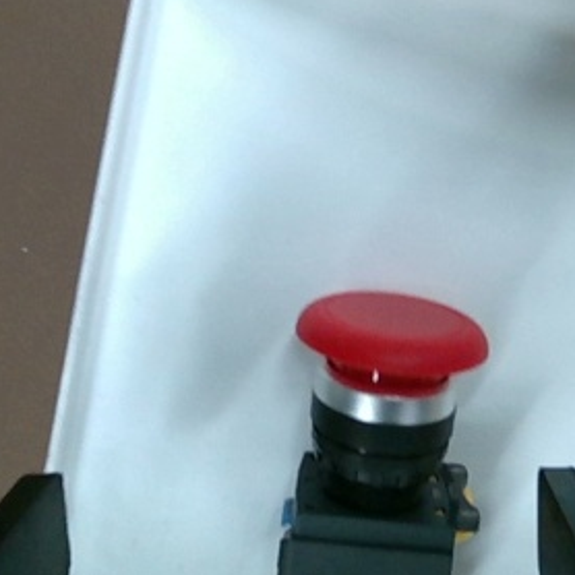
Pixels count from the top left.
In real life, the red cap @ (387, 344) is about 4.8 centimetres long.
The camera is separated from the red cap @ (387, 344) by 19.4 centimetres.
